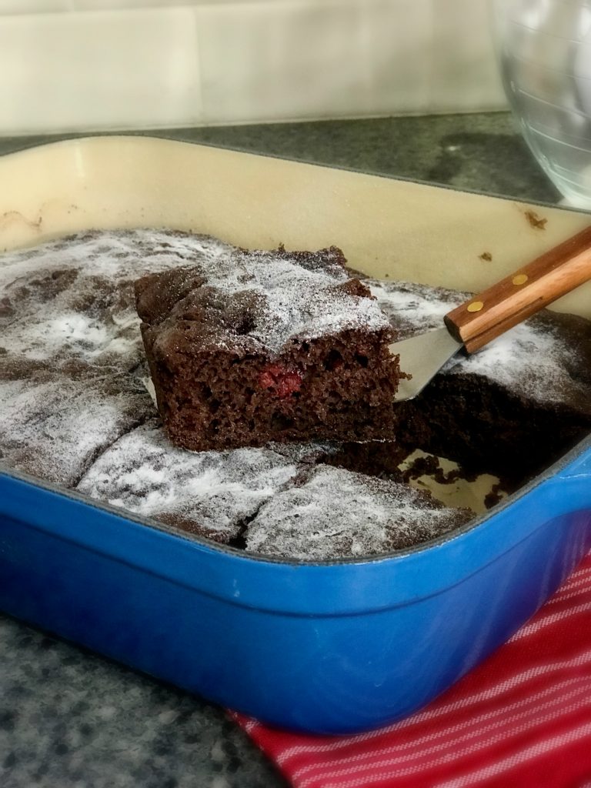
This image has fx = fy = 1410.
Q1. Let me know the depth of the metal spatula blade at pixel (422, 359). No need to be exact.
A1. It's 43 cm away.

